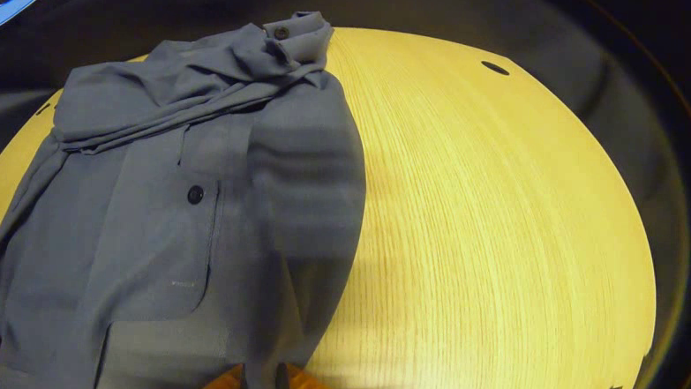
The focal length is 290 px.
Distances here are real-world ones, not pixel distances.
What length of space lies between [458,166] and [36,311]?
361mm

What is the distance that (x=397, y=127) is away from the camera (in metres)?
0.246

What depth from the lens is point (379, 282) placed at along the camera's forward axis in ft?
0.501

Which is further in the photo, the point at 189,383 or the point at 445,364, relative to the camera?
the point at 445,364

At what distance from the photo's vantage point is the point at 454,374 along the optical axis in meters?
0.120

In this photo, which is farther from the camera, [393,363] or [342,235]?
[342,235]

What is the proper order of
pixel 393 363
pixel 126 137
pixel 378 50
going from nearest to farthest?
pixel 393 363 < pixel 126 137 < pixel 378 50

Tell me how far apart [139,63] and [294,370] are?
373 mm

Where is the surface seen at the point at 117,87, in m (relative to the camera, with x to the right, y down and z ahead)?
(-0.236, -0.159, 0.226)

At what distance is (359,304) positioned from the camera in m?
0.143

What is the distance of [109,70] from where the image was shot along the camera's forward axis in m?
0.218

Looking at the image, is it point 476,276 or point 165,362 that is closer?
point 165,362

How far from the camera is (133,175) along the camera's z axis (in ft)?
0.600

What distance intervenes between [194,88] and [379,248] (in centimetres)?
23.6

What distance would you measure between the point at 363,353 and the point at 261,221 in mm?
102

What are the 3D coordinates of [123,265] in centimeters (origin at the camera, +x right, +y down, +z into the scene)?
(-13.5, 4.5, 13.0)

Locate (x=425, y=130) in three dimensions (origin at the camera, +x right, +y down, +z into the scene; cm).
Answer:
(7.6, -6.8, 24.9)

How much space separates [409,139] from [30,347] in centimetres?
36.1

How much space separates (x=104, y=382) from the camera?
3.18 inches

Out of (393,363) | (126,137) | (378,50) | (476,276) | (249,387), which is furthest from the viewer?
(378,50)

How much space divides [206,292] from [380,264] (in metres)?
0.100

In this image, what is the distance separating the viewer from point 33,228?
14.0cm

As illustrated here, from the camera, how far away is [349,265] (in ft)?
0.497
